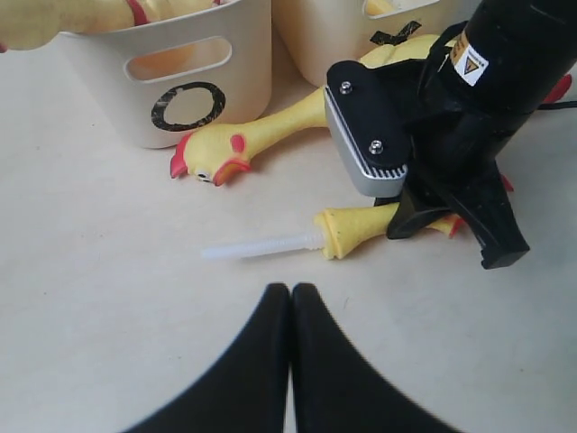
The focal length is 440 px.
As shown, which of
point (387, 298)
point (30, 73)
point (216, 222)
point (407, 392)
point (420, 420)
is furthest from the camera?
point (30, 73)

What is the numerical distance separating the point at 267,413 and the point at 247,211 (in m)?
0.325

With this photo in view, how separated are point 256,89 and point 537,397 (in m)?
0.319

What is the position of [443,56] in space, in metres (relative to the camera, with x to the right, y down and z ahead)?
(0.084, -0.075, 0.240)

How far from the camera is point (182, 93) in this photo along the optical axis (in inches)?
14.26

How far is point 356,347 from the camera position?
32.4 cm

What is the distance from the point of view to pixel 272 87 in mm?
461

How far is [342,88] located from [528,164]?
23.7cm

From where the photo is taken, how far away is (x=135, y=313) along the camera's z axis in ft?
1.125

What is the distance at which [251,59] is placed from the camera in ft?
1.186

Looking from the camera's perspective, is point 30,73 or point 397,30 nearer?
point 397,30

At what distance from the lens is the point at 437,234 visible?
0.368m

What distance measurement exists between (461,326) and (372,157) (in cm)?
17.0

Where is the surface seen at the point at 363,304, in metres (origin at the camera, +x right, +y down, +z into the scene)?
(0.058, 0.082, 0.340)

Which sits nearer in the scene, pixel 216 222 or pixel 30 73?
pixel 216 222

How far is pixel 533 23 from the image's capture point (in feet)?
0.605

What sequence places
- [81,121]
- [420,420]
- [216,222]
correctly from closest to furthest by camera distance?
[420,420]
[216,222]
[81,121]

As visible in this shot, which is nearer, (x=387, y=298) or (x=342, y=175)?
(x=387, y=298)

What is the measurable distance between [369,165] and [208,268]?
0.178m

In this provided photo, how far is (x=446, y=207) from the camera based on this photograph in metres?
0.288

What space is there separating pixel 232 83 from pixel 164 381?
0.235 m

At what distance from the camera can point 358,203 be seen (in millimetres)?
386

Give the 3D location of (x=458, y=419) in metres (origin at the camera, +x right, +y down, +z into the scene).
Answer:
(0.114, 0.149, 0.299)
